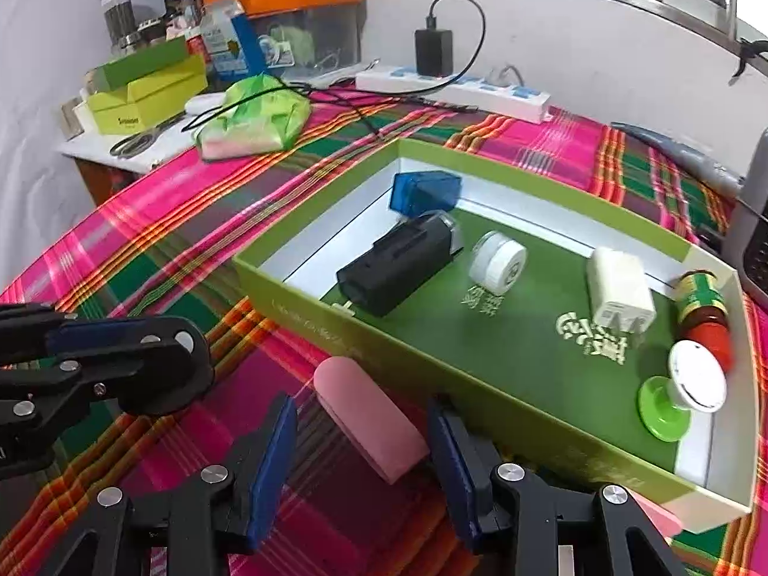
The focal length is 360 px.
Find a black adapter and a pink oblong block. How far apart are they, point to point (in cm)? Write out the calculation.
Black adapter: pixel (396, 268), depth ≈ 15.9 cm
Pink oblong block: pixel (370, 424), depth ≈ 11.3 cm
Gap across the image ≈ 5.7 cm
Depth gap = 15.9 - 11.3 = 4.6 cm
Total distance = √(gap across the image² + depth gap²) = √(5.7² + 4.6²) = 7.3 cm
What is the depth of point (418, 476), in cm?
12.0
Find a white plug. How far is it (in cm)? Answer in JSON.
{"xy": [617, 295], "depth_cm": 13.8}
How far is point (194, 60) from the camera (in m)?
0.450
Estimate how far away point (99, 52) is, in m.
0.620
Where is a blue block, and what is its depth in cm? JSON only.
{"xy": [423, 191], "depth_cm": 18.3}
